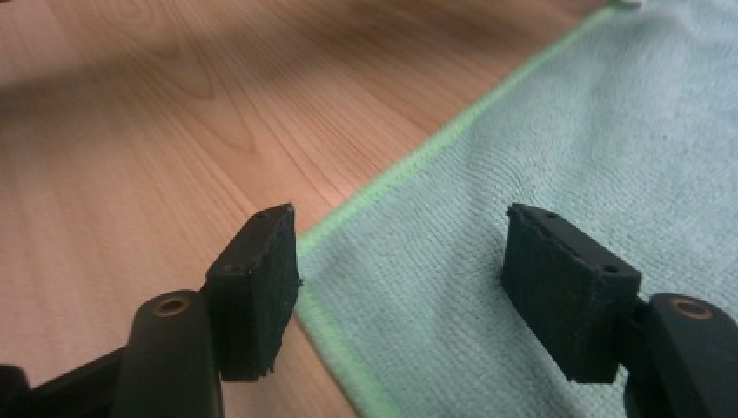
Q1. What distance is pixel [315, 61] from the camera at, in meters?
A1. 0.172 m

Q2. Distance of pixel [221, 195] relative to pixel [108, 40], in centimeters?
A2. 12.9 cm

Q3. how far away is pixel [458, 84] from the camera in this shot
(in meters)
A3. 0.157 m

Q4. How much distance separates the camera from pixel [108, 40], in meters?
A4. 0.192 m

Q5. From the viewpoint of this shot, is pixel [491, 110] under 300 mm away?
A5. Yep

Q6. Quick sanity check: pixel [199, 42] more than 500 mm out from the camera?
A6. Nope

